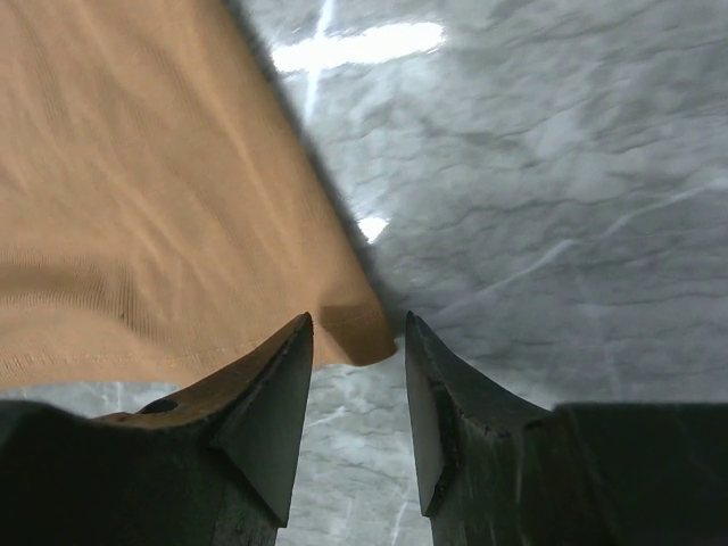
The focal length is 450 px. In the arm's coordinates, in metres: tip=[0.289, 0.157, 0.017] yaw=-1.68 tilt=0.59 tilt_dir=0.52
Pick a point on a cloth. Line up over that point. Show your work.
Cloth: at (171, 228)
Where the gripper would land: (359, 323)
Gap right in the image ≈ -0.076 m
Gap up in the image ≈ 0.025 m
Image right, in the arm's axes = (cos(yaw), sin(yaw)) = (cos(-1.68), sin(-1.68)) = (-0.109, -0.994)
Image up, in the arm's axes = (-sin(yaw), cos(yaw)) = (0.994, -0.109)
Move = gap right · image right + gap up · image up = -0.076 · (-0.109, -0.994) + 0.025 · (0.994, -0.109) = (0.033, 0.073) m
Goal = tip + move = (0.289, 0.157) + (0.033, 0.073) = (0.322, 0.230) m
Length of the move = √(0.033² + 0.073²) = 0.080 m
Lined up before moving (within 0.02 m)? 0.080 ≥ 0.02, so no
